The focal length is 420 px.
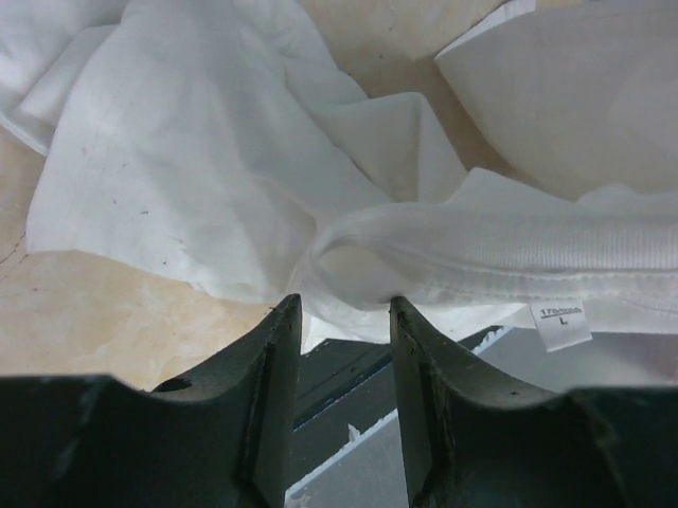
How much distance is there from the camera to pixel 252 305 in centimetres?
27.6

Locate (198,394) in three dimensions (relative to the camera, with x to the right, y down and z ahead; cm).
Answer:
(-2.4, 2.3, 6.7)

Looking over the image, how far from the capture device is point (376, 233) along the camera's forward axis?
144 mm

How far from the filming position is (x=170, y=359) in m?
0.26

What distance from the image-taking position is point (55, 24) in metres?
0.17

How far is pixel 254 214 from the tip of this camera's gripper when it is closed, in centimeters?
10.4

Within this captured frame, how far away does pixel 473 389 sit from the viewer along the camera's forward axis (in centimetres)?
7.3

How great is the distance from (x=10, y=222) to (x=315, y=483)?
0.987ft

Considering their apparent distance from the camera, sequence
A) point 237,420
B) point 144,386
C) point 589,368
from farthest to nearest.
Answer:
1. point 589,368
2. point 144,386
3. point 237,420

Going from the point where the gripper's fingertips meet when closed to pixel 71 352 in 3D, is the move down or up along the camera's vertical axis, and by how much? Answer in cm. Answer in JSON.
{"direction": "down", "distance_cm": 3.6}

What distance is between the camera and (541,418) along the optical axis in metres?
0.04

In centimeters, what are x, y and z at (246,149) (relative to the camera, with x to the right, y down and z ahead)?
(-4.4, -4.7, 18.6)

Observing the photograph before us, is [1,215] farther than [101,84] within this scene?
Yes

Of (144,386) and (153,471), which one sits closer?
(153,471)

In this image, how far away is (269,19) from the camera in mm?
221

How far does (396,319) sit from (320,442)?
0.25 meters

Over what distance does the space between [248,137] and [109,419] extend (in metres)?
0.16

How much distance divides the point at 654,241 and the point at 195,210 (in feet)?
0.64

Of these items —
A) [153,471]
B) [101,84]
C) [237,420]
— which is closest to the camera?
[153,471]

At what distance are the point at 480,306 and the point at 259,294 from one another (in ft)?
0.52

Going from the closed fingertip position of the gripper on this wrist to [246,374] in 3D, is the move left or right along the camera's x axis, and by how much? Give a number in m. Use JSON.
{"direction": "left", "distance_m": 0.020}

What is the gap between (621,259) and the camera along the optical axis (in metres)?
0.12

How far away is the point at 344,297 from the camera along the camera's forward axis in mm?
154

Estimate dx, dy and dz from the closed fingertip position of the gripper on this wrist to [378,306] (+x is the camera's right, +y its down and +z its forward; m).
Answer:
(0.012, 0.000, 0.003)

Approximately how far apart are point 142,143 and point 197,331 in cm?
12.6

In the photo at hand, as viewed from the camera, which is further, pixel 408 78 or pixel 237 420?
pixel 408 78

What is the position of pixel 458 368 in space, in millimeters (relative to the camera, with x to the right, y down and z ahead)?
(24, 24, 86)
